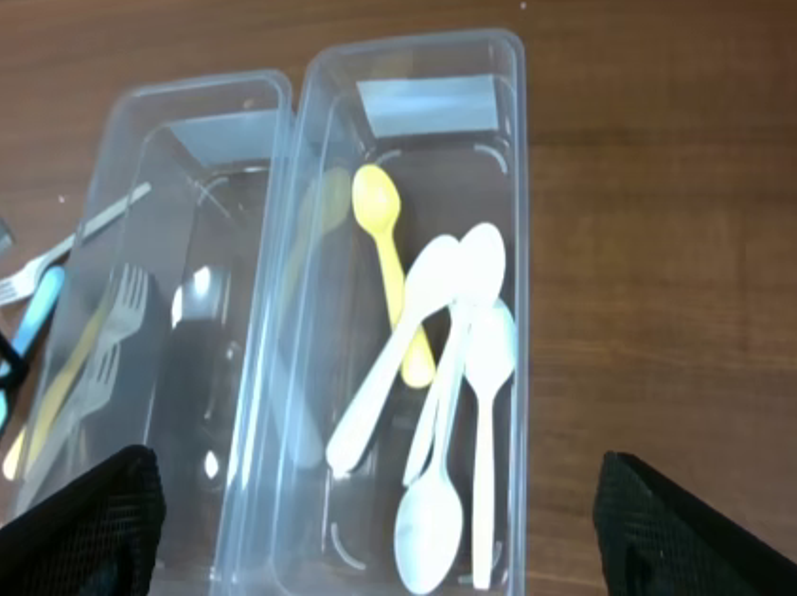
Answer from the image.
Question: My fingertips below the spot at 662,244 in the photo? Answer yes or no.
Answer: Yes.

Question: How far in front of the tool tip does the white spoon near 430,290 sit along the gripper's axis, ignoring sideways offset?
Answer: Roughly 269 millimeters ahead of the tips.

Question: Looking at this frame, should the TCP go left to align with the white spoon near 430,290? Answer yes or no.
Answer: No.

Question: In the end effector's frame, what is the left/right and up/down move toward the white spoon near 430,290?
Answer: Go 32 millimeters to the right and 109 millimeters down.

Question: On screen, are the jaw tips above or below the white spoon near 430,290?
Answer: The jaw tips appear below the white spoon near 430,290 in the shot.

